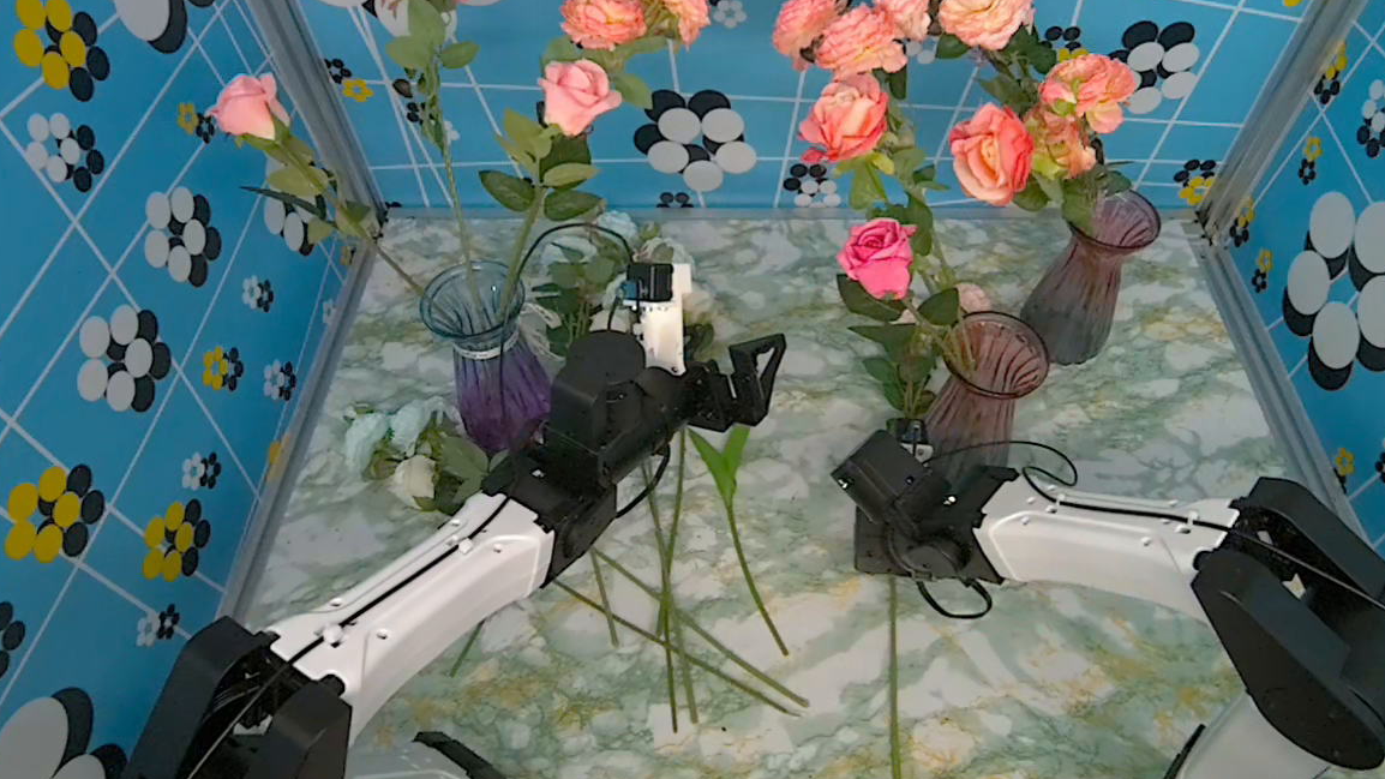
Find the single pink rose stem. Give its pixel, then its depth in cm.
(991, 147), 68.7 cm
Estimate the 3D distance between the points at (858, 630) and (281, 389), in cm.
72.1
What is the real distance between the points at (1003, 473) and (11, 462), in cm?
73.6
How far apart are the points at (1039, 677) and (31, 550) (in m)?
0.868
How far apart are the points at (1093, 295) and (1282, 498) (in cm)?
51.9
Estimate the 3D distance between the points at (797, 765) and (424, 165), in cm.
87.3
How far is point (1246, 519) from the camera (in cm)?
50.5
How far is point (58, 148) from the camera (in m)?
0.710
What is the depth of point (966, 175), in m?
0.703
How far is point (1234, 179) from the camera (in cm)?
118.2
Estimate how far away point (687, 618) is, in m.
0.874
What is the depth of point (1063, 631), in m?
0.872
